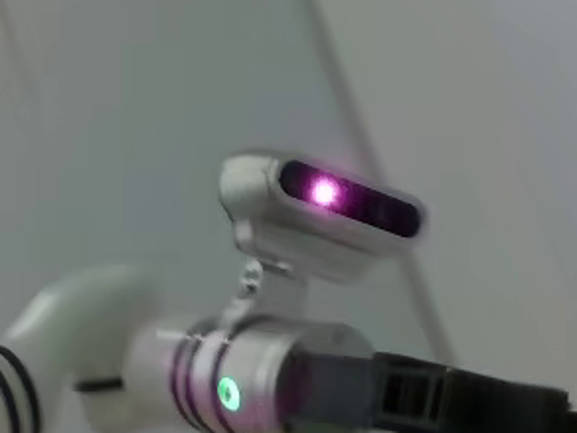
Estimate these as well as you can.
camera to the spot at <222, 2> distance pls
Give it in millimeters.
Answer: around 1641 mm
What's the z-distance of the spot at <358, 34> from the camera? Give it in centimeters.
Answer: around 142.9 cm
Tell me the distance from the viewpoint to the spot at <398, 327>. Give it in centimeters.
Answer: around 158.9 cm
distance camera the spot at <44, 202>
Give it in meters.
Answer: around 1.592 m
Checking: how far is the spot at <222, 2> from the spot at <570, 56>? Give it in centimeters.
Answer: around 76.8 cm
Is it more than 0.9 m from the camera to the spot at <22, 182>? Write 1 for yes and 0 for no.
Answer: 1
